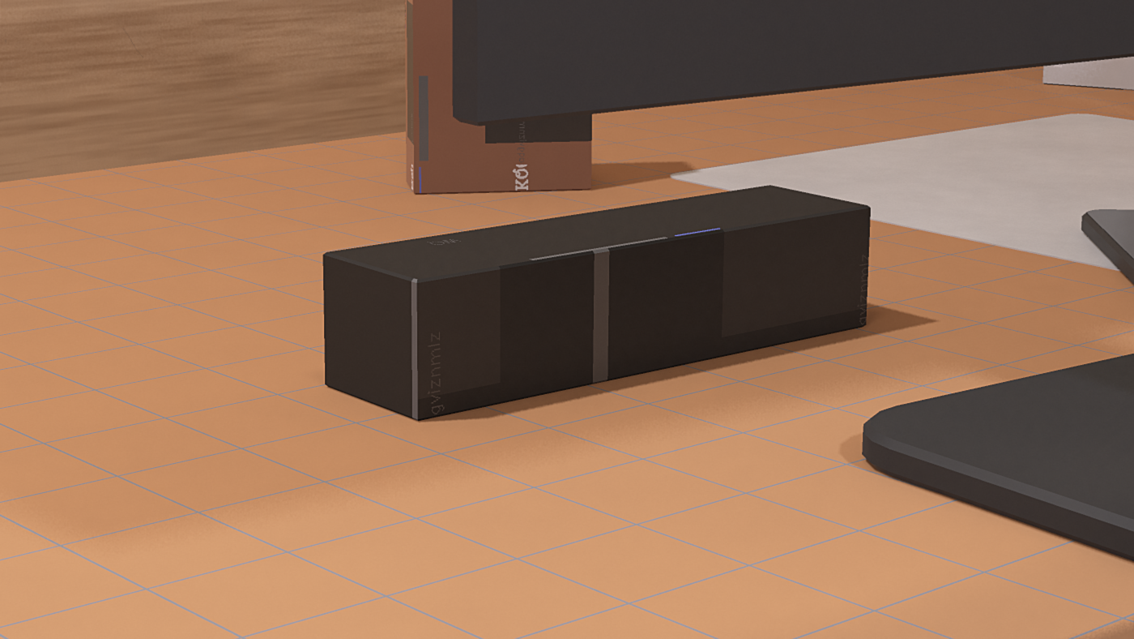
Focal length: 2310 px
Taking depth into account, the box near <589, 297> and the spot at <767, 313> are 75 mm apart.
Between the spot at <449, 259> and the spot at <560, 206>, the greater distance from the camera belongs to the spot at <560, 206>.
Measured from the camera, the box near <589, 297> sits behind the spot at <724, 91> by 222 mm.
